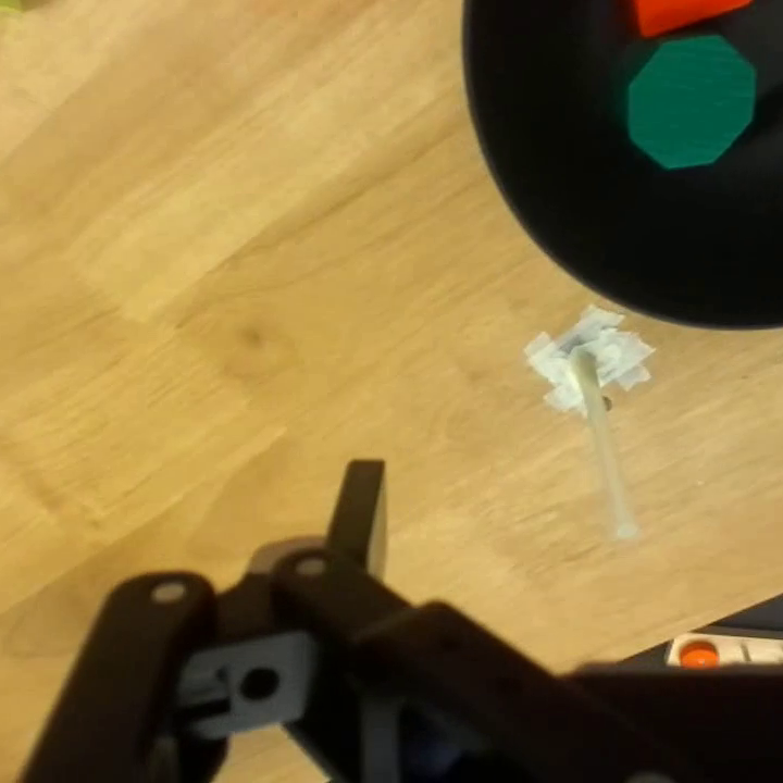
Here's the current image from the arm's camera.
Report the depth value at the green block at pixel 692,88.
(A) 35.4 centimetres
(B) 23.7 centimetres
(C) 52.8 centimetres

(B) 23.7 centimetres

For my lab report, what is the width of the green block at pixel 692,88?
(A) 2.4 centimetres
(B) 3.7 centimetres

(B) 3.7 centimetres

